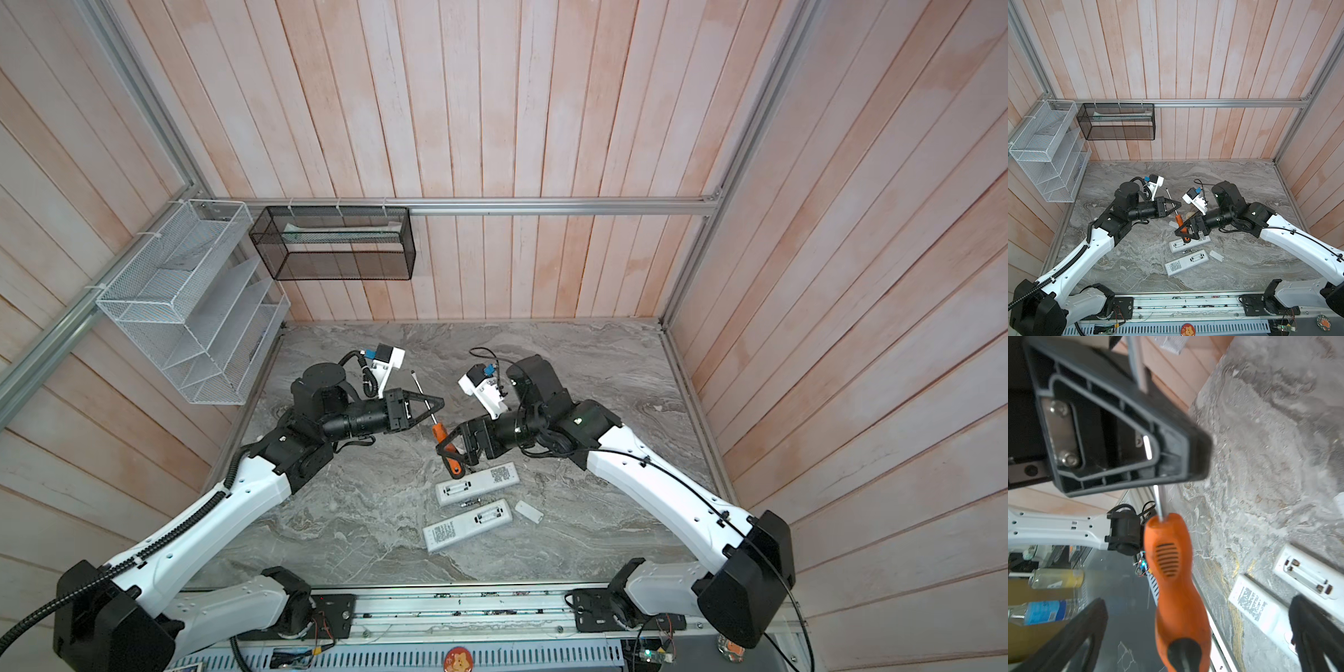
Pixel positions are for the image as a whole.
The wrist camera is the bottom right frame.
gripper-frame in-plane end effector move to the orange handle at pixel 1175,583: 0.3 in to the left, 0.6 in up
